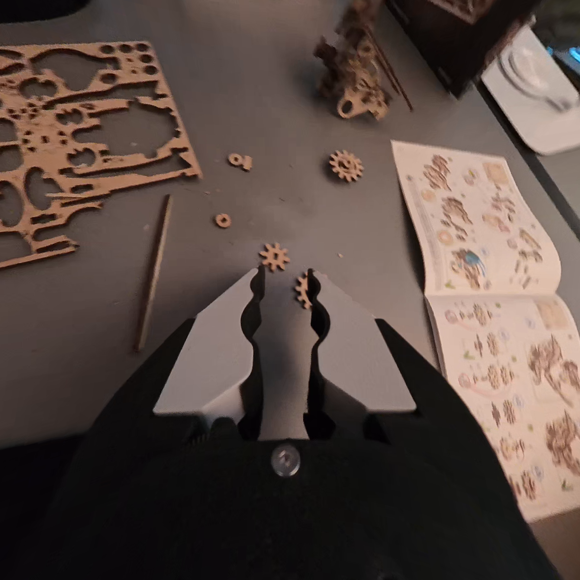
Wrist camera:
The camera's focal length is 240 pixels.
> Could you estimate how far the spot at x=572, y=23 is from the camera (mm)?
about 2222 millimeters
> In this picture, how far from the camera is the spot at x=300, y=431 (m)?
about 0.147 meters
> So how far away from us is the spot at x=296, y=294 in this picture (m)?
about 0.170 meters
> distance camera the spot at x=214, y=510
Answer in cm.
about 4.3 centimeters
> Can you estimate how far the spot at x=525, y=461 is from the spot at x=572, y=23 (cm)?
about 406.8 centimeters
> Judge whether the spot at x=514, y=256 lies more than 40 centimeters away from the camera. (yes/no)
no
